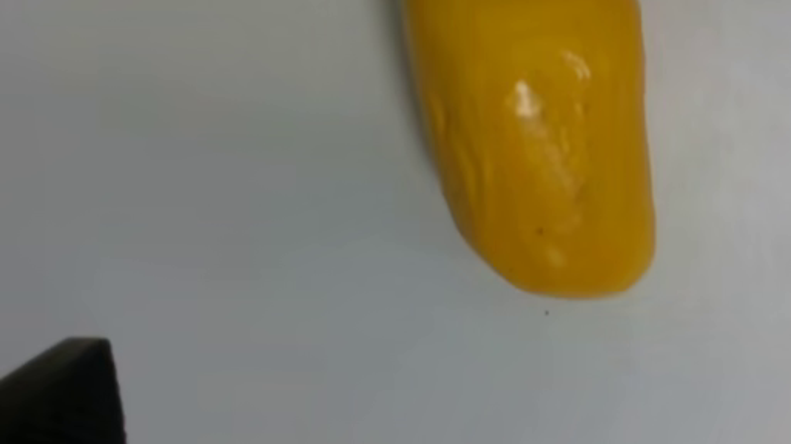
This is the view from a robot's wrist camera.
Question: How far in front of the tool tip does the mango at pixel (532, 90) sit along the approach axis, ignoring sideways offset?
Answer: 11.5 centimeters in the pointing direction.

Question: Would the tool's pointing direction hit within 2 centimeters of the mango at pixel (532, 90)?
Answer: yes

